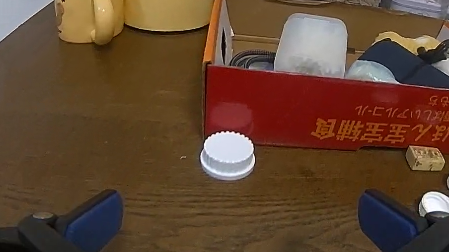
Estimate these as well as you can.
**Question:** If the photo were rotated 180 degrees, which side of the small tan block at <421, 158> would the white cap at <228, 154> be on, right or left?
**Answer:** right

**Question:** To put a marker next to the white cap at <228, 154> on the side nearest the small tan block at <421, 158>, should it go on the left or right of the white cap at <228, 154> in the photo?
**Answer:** right

